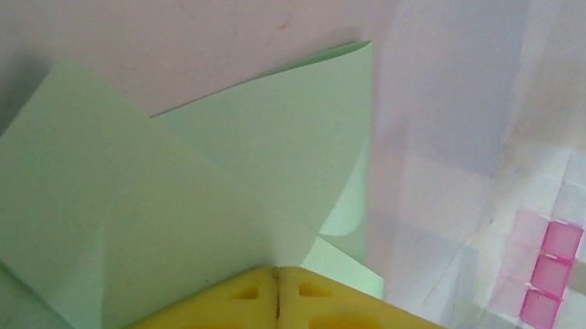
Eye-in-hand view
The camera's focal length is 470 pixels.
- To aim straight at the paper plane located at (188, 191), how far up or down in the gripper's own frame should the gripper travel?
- up by 30 mm
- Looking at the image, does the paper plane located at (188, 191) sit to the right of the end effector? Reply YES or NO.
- NO
